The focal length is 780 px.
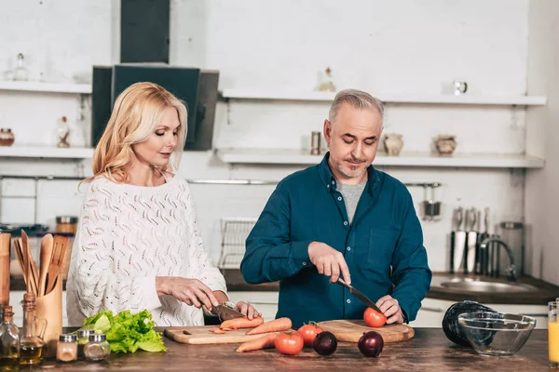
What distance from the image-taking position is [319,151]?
4805mm

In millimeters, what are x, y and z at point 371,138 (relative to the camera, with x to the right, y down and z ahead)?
(316, -165, 2695)

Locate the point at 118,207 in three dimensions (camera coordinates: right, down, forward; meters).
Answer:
(-0.56, 0.08, 2.71)

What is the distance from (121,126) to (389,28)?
2.75m

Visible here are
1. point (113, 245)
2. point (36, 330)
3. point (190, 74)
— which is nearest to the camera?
point (36, 330)

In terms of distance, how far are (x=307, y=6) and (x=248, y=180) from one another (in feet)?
3.84

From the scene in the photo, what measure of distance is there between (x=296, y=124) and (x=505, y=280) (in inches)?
63.4

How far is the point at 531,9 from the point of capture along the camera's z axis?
5.06 meters

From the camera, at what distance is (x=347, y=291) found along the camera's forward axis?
2.76 m

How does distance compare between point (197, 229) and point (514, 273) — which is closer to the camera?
point (197, 229)

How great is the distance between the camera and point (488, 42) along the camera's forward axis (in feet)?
16.8

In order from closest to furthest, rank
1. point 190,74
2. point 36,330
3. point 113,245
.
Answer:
1. point 36,330
2. point 113,245
3. point 190,74

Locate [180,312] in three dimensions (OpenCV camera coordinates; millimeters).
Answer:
(-356, 456, 2807)

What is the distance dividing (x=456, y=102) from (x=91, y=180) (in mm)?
2770

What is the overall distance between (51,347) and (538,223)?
3.55 m

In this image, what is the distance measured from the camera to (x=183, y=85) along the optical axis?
4.52 meters

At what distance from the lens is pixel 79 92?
4.61 metres

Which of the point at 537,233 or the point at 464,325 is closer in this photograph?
the point at 464,325

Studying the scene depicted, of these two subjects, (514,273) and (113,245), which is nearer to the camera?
(113,245)

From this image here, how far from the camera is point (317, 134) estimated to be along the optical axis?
15.7 ft

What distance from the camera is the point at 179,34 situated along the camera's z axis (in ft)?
16.0

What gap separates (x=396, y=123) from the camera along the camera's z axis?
5055mm

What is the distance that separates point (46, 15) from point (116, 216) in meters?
2.55
